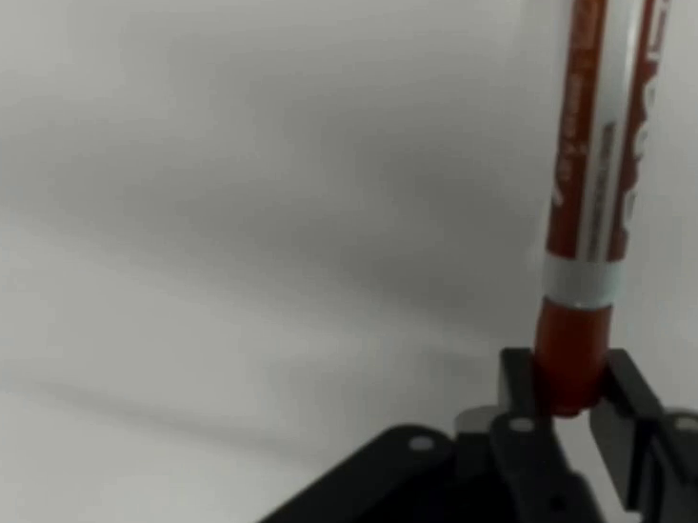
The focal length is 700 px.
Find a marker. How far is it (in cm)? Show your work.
Pixel: (595, 235)
Endpoints: (555, 183), (634, 197)
Size in pixels = √((634 − 555)² + (197 − 183)²) = 80 px
True size ≈ 1.6 cm
Depth = focal length × true size ÷ size in pixels = 700 × 1.6 ÷ 80 = 14.0 cm
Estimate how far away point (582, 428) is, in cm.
21.9
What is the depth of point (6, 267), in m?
0.156
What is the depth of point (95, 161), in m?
0.145
